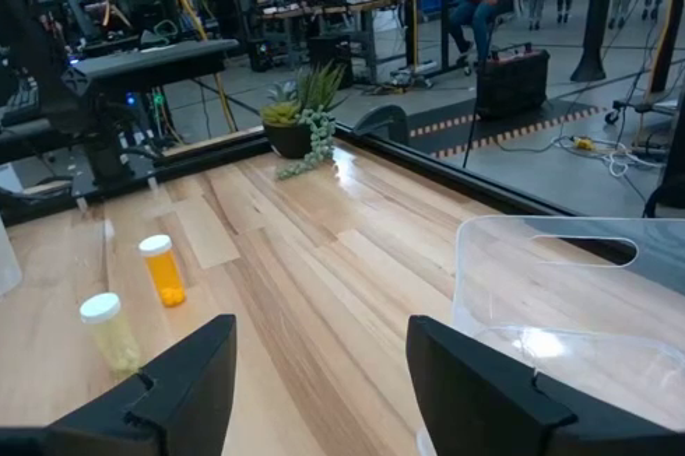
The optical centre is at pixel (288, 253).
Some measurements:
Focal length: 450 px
**Question:** the fingertips are the origin. camera axes are x forward, y left, z up. where is the small orange bottle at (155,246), in centimeters?
**Answer:** 26.6, 11.8, 2.6

